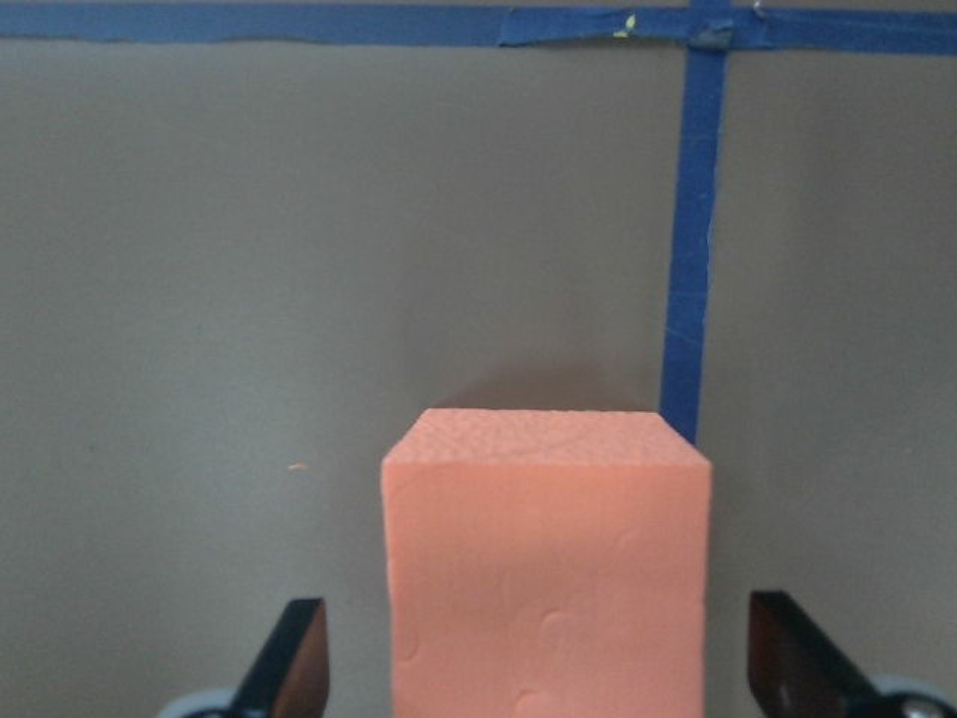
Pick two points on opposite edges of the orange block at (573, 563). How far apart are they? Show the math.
True size ~ 5.5 cm
Opposite edges: (389, 563), (705, 563)
Apparent size = 705 - 389 = 316 px
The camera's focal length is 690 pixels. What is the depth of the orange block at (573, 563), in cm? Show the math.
Depth = focal length * true size / apparent size = 690 * 5.5 / 316 = 12.0 cm
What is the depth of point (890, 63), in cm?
16.8
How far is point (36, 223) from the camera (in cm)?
18.5
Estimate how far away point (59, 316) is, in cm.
18.7
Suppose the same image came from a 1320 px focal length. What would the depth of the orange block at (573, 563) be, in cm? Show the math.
Depth = focal length * true size / apparent size = 1320 * 5.5 / 316 = 23.0 cm
